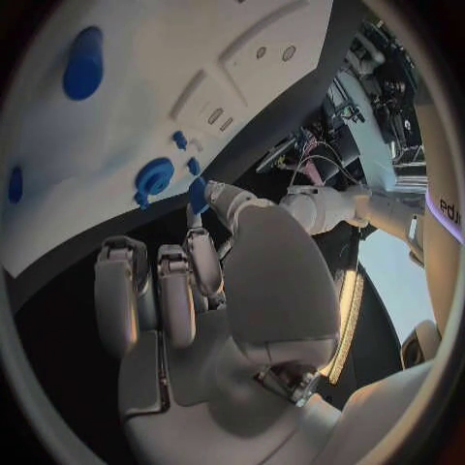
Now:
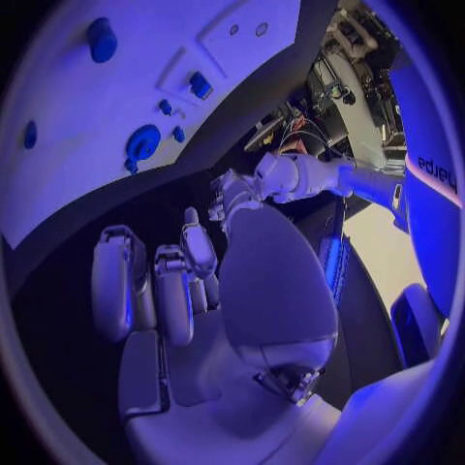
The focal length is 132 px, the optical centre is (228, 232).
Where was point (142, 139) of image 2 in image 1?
[154, 174]
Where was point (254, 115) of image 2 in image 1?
[270, 142]
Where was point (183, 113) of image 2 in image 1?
[199, 145]
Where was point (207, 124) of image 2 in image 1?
[224, 153]
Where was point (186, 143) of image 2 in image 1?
[201, 173]
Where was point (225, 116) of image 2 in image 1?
[242, 145]
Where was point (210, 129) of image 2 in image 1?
[226, 158]
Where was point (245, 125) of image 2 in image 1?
[260, 152]
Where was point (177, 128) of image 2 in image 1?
[192, 159]
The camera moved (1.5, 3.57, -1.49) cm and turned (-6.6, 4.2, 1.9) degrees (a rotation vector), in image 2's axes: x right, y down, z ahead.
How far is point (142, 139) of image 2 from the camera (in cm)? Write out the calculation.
Match in image 1: (154, 174)
Lens distortion: too large to triangulate
Depth ≈ 15.5 cm
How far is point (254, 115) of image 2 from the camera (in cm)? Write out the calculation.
Match in image 1: (270, 142)
Lens distortion: too large to triangulate
Depth ≈ 42.0 cm
